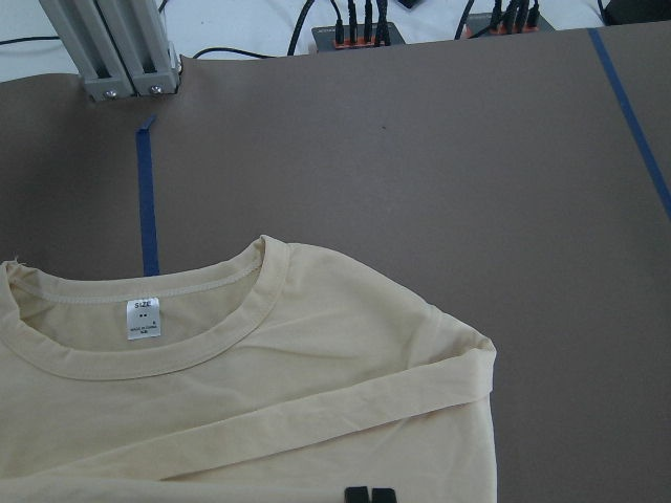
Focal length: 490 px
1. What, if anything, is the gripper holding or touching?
The dark tips at the bottom edge are over the cream fabric, but it is not clear whether they are touching or holding it.
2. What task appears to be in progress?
A cream-coloured shirt appears to be in the process of being folded on the table.
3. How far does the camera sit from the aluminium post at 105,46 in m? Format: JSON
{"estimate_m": 0.324}
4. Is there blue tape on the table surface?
Yes, there is.
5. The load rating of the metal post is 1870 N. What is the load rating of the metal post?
1870 N
